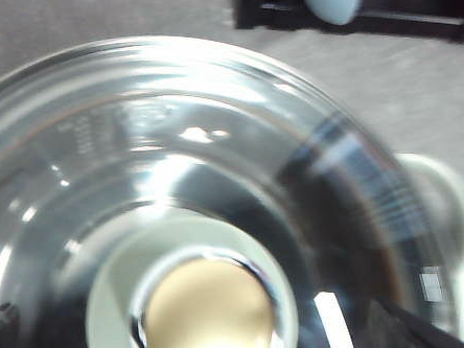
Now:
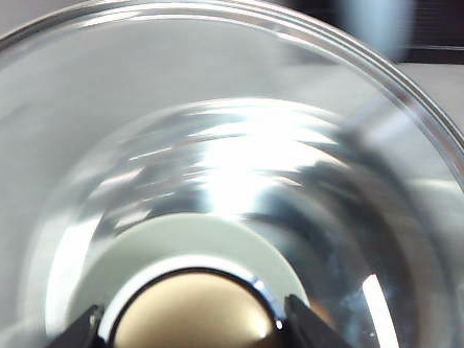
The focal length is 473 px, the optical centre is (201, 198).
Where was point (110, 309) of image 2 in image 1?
moved
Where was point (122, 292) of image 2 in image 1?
moved
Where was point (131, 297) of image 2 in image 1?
moved
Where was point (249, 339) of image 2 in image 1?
moved
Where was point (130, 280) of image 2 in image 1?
moved
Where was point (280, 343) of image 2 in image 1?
on the gripper
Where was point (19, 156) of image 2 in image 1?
out of view
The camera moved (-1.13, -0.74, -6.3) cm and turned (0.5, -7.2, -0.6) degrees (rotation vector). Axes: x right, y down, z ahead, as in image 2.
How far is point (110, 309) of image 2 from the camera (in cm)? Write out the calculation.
Same point in image 1: it moved, so can't triangulate
Depth: about 10.7 cm
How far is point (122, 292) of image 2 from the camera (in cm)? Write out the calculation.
Same point in image 1: it moved, so can't triangulate
Depth: about 10.8 cm
